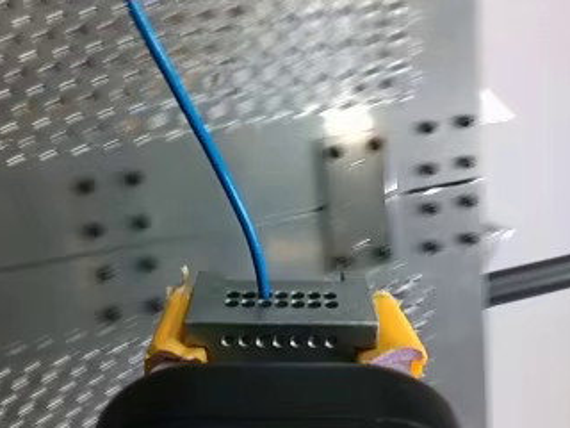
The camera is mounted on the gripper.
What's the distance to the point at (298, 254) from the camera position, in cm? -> 39.4
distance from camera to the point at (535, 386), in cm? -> 49.3
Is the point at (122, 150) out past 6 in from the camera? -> yep
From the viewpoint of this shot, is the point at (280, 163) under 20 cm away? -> nope
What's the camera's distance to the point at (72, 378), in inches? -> 14.8
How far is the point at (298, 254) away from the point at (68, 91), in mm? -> 189
